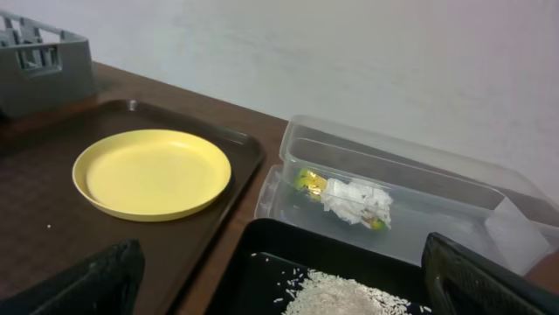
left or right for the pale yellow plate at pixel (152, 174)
Left.
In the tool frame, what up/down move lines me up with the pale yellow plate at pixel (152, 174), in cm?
Down 10.5cm.
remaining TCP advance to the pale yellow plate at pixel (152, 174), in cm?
25.5cm.
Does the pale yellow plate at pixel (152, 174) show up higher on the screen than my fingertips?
Yes.
